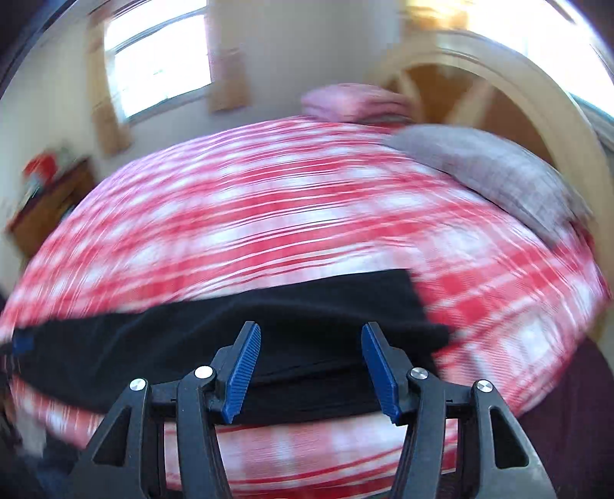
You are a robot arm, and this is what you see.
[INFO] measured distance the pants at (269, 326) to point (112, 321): 10.4in
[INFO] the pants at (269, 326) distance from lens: 7.8in
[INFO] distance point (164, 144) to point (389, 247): 98.6in
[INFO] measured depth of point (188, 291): 11.1in
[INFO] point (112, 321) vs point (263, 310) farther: point (112, 321)
